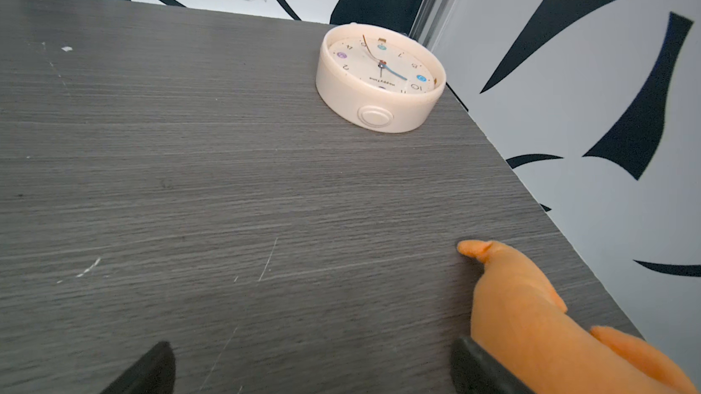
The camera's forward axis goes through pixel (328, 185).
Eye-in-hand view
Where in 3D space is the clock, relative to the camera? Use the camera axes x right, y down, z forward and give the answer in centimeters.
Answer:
(5.1, -9.5, 25.9)
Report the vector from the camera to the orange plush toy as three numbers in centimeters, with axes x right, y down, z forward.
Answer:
(10.2, 6.5, 9.9)
